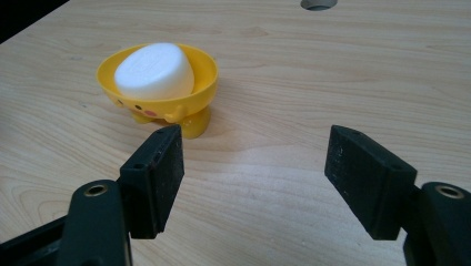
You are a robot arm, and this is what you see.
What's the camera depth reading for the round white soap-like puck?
From the viewpoint of this photo, the round white soap-like puck is 0.191 m away.

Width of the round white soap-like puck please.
Edge to edge, the round white soap-like puck spans 0.064 m.

